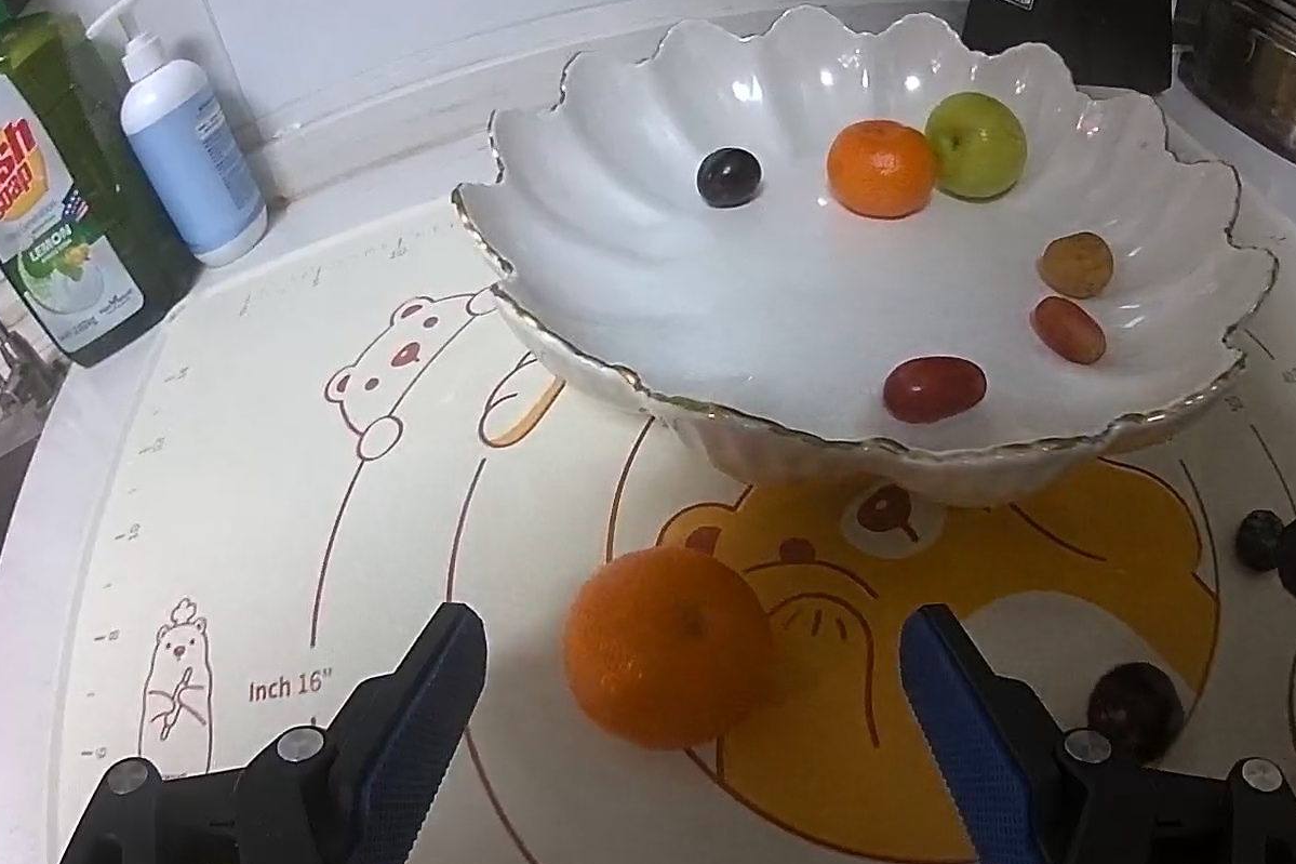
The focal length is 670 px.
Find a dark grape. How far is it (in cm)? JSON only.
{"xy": [1137, 702], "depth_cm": 12.3}
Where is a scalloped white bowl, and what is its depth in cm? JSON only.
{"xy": [589, 266], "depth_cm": 23.8}
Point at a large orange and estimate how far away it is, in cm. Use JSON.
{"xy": [666, 643], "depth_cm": 13.2}
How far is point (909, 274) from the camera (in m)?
0.243
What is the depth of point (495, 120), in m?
0.225
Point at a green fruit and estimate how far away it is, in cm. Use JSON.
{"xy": [976, 143], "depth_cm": 24.3}
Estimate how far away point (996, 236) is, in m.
0.252
